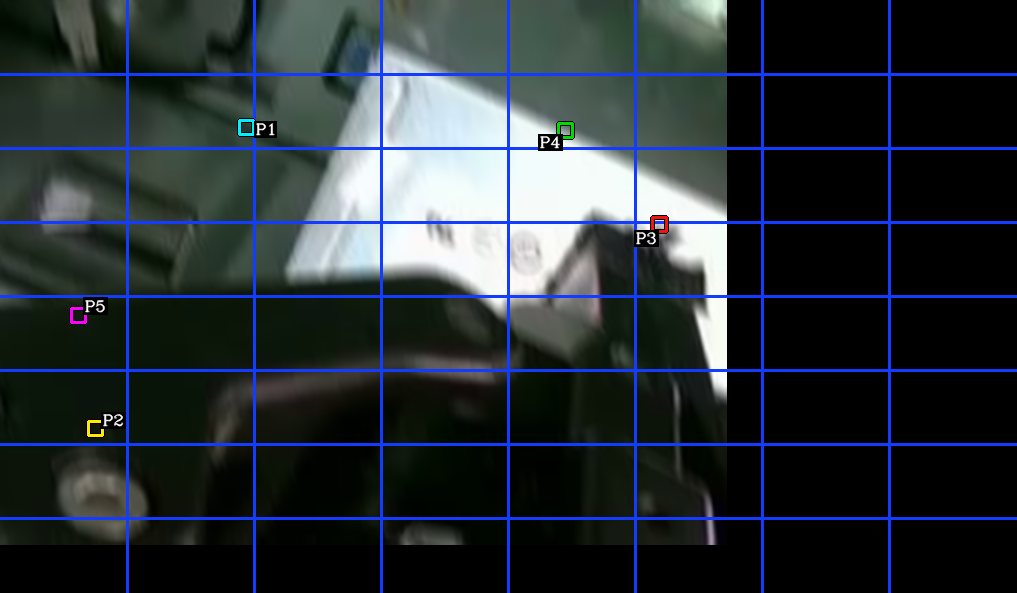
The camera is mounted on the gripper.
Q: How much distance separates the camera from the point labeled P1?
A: 37.7 centimetres
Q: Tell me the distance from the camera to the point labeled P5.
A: 9.3 centimetres
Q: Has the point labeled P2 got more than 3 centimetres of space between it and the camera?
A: Yes
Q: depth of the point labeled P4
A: 20.3 centimetres
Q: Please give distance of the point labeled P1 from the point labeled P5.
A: 29.0 centimetres
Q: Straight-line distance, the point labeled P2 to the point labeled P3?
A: 14.6 centimetres
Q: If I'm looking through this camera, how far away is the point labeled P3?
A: 20.4 centimetres
